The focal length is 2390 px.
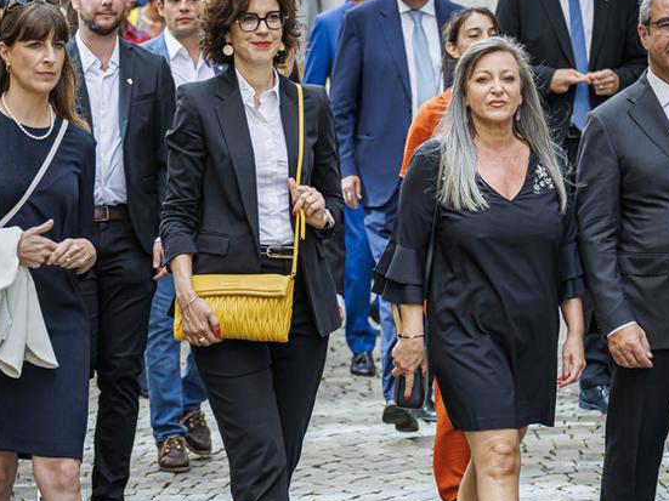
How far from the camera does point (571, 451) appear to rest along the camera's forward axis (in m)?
11.2

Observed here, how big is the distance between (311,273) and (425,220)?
1.42 feet

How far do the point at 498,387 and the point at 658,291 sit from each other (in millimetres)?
747

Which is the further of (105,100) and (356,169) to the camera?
(356,169)

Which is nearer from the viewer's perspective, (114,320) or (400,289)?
(400,289)

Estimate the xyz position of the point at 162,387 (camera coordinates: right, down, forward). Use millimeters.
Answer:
(-802, 638, 11104)

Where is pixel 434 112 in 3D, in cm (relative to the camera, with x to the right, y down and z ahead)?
(41, -57, 991)

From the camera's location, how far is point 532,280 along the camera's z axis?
7919 mm

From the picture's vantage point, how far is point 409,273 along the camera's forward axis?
798 cm

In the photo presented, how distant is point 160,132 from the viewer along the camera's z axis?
977 centimetres

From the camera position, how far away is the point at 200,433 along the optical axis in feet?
37.8

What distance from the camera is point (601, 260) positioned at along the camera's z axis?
8.22 meters

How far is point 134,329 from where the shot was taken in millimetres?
9672

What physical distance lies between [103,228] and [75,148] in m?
1.96

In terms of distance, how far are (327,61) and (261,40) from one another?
19.2 feet

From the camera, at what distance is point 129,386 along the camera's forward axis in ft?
31.7

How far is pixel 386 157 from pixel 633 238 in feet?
14.0

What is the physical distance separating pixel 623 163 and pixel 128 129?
238 cm

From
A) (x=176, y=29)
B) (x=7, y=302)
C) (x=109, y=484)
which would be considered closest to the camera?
(x=7, y=302)

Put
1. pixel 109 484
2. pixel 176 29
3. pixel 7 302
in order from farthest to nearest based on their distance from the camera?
1. pixel 176 29
2. pixel 109 484
3. pixel 7 302

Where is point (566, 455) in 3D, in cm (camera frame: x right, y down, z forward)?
(107, 95, 1113)

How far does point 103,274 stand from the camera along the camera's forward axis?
969cm

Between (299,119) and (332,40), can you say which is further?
(332,40)
